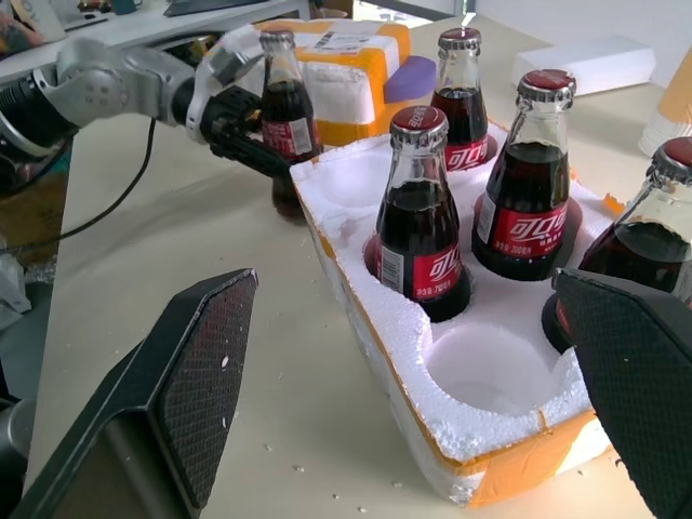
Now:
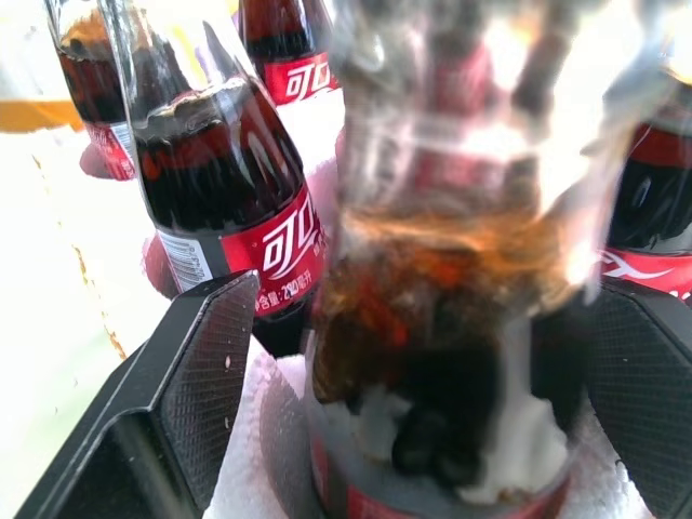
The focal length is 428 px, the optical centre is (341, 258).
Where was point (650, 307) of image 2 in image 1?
on the gripper
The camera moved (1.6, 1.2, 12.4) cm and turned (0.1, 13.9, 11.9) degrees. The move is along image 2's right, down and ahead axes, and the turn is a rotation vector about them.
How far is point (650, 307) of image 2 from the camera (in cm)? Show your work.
Same point in image 1: it moves with the camera, so can't triangulate
Estimated depth ≈ 7.0 cm
